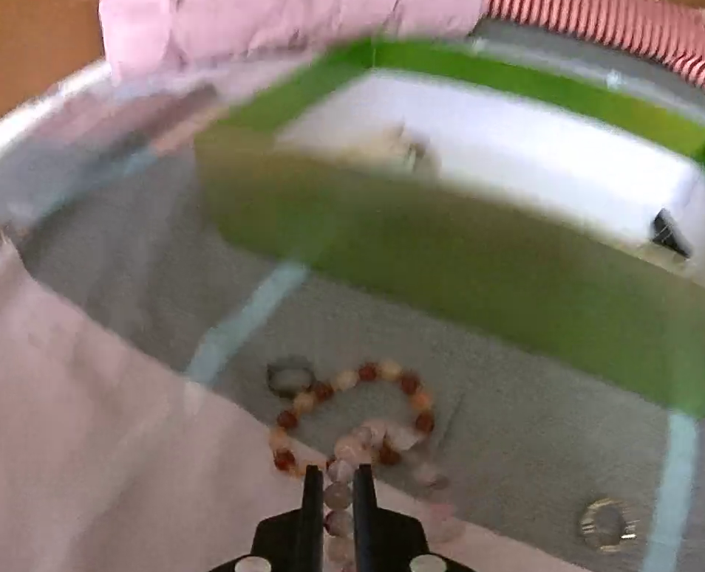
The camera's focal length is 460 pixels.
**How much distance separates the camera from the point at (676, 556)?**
4.6 inches

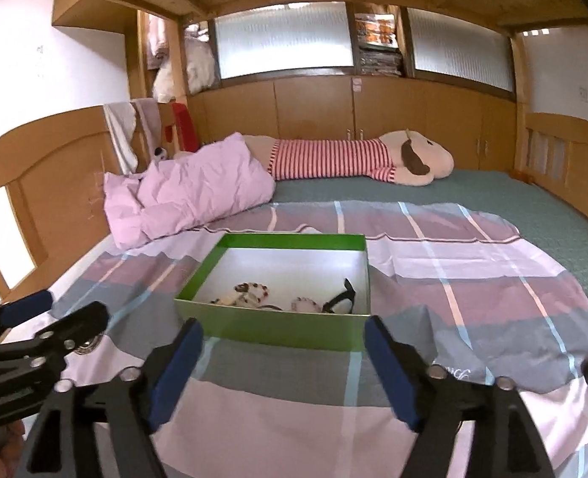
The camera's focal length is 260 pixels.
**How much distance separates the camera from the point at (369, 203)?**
29.6 inches

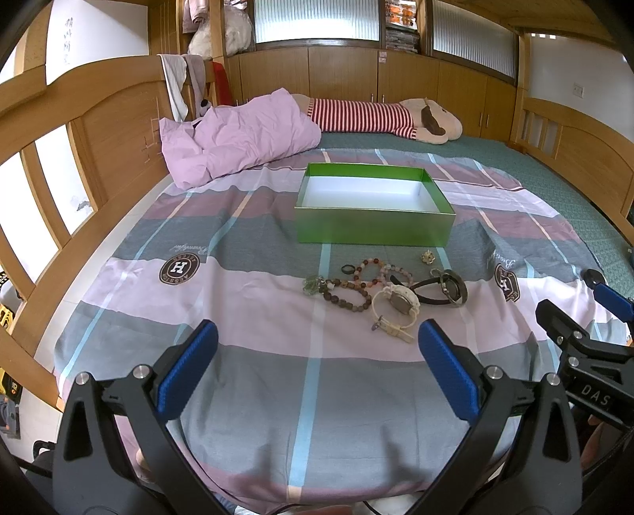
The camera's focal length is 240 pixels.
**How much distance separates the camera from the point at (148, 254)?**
16.0 inches

